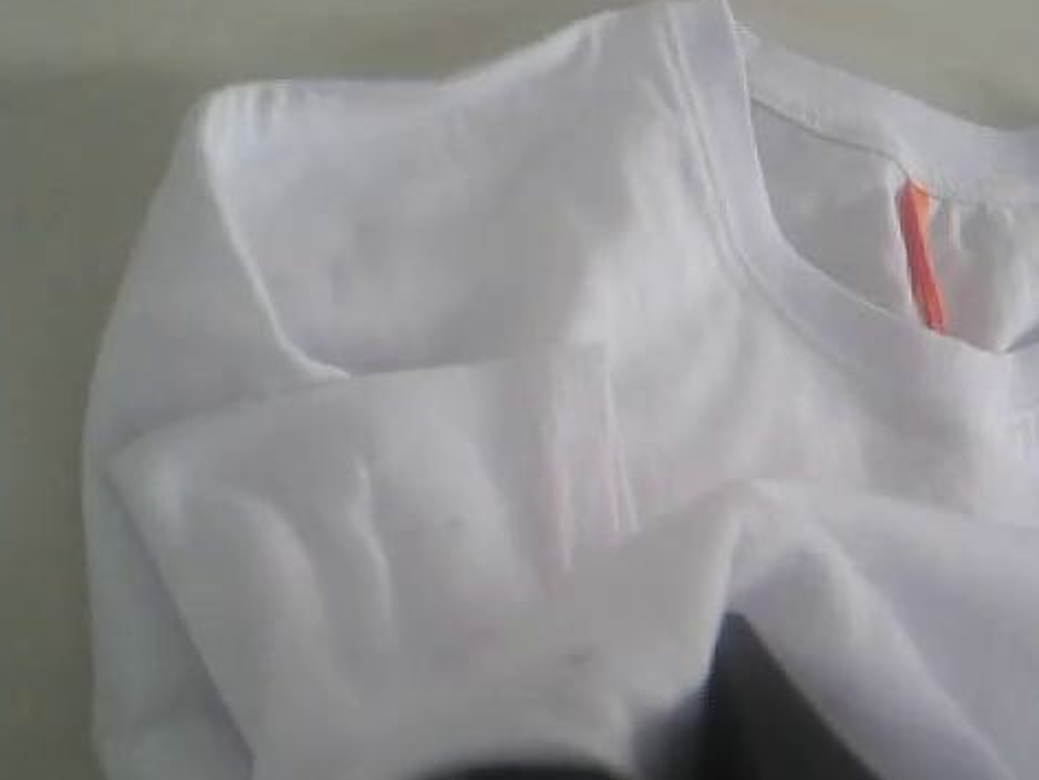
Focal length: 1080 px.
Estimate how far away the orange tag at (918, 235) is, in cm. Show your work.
Actual size ~ 4.3 cm
Opposite edges: (912, 181), (929, 327)
Size in the image = sqrt((929 - 912)**2 + (327 - 181)**2) = 147 px
Depth = focal length * actual size / size in the image = 1080 * 4.3 / 147 = 31.6 cm
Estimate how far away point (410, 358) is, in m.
0.229
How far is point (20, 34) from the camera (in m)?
0.208
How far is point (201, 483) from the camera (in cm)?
19.4
